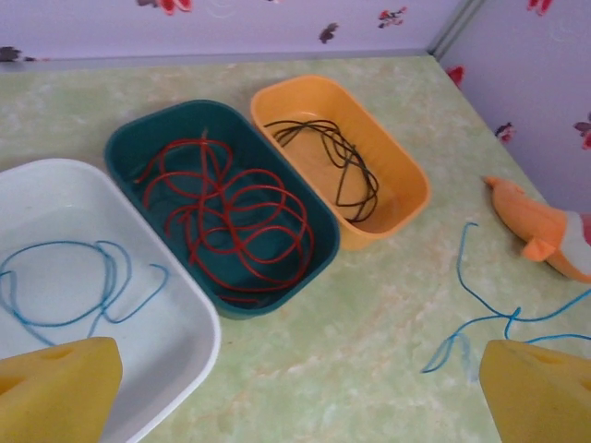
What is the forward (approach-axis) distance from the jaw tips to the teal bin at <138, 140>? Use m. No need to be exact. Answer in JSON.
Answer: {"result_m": 0.31}
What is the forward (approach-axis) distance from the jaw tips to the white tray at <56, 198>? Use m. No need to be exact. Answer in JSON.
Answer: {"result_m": 0.25}
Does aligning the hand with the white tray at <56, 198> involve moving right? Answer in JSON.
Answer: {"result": false}
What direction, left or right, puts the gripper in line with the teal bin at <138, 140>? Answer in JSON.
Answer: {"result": "left"}
